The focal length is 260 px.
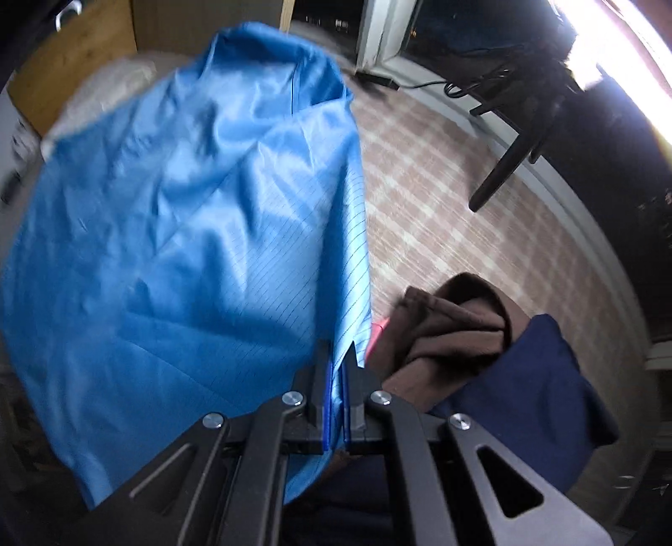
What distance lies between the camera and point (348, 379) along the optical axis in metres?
0.091

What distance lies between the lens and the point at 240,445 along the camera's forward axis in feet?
0.206

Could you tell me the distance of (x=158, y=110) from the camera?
0.219 m

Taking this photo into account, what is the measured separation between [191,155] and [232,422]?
0.243m

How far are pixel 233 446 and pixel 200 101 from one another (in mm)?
331

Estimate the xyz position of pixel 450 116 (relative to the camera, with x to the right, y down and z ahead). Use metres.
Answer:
(0.187, -0.265, 0.327)

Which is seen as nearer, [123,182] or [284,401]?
[284,401]

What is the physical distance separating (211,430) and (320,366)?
49mm

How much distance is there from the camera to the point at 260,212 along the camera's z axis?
17.2 centimetres

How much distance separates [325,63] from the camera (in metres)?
0.224

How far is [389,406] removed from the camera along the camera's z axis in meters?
0.073

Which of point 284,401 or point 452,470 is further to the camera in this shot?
point 284,401

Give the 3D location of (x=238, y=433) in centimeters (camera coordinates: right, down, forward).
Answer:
(-3.0, 4.7, 6.5)

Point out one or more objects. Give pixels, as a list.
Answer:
- checked carpet [462,210]
- brown garment [445,328]
- blue garment [202,227]
- chair leg [504,168]

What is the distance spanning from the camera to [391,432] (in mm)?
63

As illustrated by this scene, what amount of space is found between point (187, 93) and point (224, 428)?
1.182ft

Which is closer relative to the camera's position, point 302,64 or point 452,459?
point 452,459

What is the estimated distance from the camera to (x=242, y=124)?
21.5 cm
